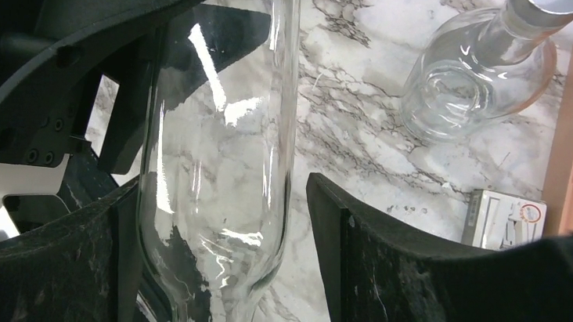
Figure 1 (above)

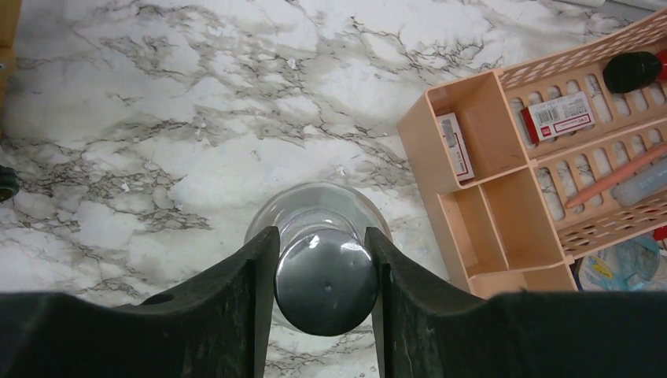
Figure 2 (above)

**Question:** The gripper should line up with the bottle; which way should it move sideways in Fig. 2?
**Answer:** right

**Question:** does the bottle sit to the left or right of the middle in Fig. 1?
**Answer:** right

